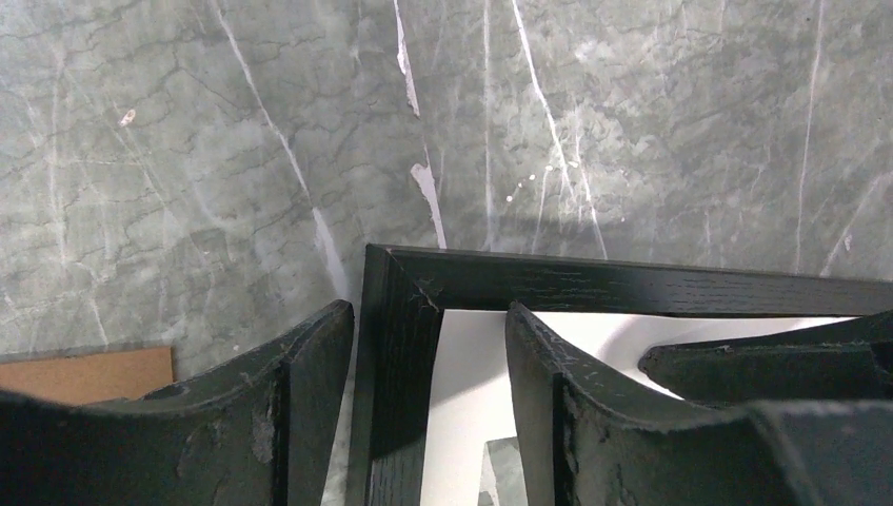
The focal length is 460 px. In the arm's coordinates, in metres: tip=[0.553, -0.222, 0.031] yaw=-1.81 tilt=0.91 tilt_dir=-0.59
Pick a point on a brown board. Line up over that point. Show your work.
Brown board: pixel (91, 378)
Where the gripper would land: (426, 309)
Gap right in the image ≈ -0.095 m
Gap up in the image ≈ -0.017 m
Image right, in the arm's axes = (cos(yaw), sin(yaw)) = (cos(-1.81), sin(-1.81)) = (-0.237, -0.972)
Image up, in the arm's axes = (-sin(yaw), cos(yaw)) = (0.972, -0.237)
Move = gap right * image right + gap up * image up = -0.095 * (-0.237, -0.972) + (-0.017) * (0.972, -0.237) = (0.006, 0.096) m
New position = tip + move = (0.553, -0.222) + (0.006, 0.096) = (0.559, -0.126) m
Distance to move = sqrt(0.006^2 + 0.096^2) = 0.096 m
Already lined up (within 0.02 m)? 0.096 >= 0.02, so no
